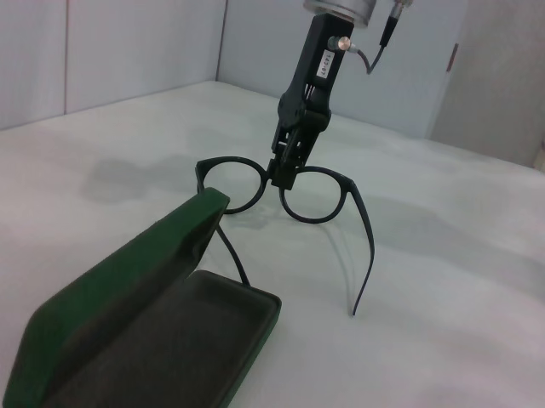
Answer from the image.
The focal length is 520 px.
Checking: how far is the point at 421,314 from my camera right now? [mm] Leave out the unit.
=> 388
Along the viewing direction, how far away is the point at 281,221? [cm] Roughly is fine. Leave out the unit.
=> 49
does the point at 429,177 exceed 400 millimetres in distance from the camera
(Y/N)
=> Y
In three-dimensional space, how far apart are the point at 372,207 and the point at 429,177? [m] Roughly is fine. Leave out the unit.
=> 0.17
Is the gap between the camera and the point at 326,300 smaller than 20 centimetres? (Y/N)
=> N
